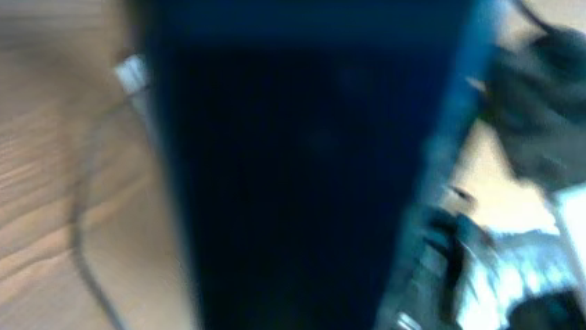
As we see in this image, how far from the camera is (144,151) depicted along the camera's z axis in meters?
0.544

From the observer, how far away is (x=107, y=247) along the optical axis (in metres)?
0.446

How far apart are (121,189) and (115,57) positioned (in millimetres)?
177

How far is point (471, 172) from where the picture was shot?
0.896 metres

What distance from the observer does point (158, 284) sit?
1.612 feet

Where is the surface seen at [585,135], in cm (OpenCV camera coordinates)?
(13.4, -1.4, 20.8)

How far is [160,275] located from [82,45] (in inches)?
10.97

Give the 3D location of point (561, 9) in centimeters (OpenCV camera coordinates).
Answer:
(45.7, -26.5, 75.8)

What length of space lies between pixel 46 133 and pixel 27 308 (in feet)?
0.532

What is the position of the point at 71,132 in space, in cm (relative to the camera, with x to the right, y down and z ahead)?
(-22.8, -3.3, 45.4)

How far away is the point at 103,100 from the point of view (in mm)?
510

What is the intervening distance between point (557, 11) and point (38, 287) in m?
0.851

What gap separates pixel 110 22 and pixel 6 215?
0.994 ft

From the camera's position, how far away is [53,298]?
0.379 metres

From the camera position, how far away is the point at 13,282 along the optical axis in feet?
1.157

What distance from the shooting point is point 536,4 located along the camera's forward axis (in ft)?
2.510

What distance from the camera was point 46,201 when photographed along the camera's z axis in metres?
0.402

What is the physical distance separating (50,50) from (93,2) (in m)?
0.122
